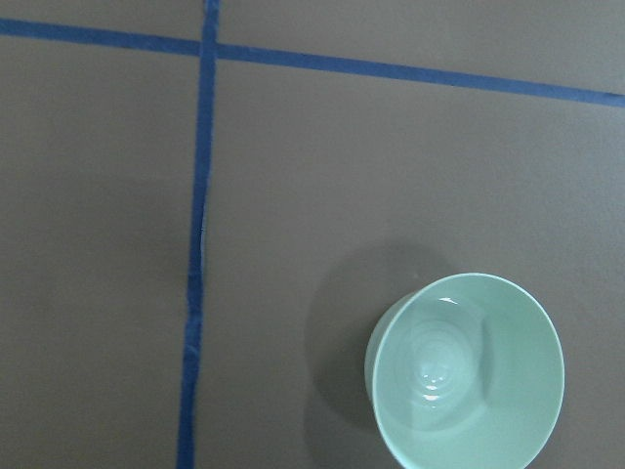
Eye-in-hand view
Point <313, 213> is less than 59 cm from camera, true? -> yes
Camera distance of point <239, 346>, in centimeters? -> Point <239, 346> sits about 27.3 cm away.
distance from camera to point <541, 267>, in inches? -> I'd estimate 12.8 in.
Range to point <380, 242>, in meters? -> It's roughly 0.298 m from the lens.
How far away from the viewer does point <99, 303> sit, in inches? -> Somewhere near 10.2 in.
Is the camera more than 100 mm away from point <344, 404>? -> yes
